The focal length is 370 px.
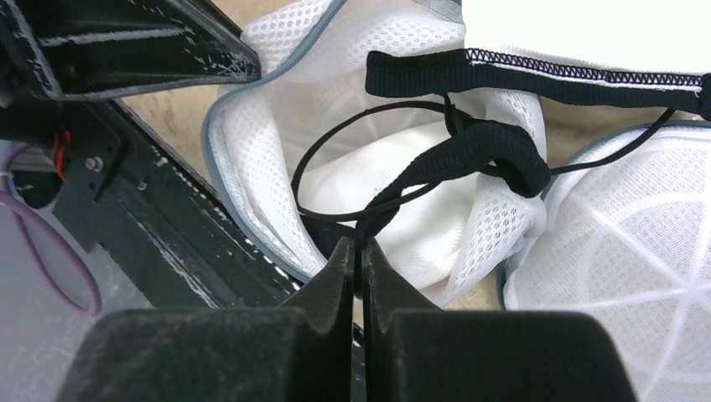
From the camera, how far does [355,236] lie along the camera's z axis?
0.15m

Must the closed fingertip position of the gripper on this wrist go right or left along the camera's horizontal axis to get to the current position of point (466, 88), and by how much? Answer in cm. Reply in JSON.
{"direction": "right", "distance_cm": 4.8}

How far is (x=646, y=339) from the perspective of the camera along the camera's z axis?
187mm

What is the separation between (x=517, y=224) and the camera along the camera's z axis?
152mm

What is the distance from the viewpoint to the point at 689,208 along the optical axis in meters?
0.18

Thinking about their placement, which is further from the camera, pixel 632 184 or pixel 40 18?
pixel 632 184

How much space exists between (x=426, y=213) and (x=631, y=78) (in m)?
0.11

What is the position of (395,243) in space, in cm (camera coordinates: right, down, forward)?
(1.6, 1.8, 18.1)

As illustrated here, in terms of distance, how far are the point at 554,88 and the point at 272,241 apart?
0.15 meters

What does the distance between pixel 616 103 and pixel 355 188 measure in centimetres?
13.3

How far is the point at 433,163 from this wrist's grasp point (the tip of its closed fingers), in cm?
4.4

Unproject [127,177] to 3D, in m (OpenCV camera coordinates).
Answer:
(-0.209, -0.026, 0.321)

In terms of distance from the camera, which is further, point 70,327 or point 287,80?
point 70,327

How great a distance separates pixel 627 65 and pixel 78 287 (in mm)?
456

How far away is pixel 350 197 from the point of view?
0.684 feet

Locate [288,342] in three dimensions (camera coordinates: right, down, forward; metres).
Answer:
(-0.007, 0.012, 0.033)

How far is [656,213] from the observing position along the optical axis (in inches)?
7.38

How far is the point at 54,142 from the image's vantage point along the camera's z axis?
33.5cm

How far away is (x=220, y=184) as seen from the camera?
183 millimetres

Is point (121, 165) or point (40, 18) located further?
point (121, 165)

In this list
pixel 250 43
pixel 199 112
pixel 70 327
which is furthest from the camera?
pixel 70 327

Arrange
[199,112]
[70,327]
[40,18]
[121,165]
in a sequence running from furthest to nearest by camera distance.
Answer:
[70,327] → [121,165] → [199,112] → [40,18]

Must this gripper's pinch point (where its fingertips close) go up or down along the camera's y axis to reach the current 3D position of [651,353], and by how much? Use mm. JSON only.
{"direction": "down", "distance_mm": 61}

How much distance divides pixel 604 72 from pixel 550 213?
0.243 ft

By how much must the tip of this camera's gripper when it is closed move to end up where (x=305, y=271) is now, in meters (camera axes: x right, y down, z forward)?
(-0.025, 0.016, 0.025)

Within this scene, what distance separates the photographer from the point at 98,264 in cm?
33.5

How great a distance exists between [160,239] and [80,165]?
113 mm
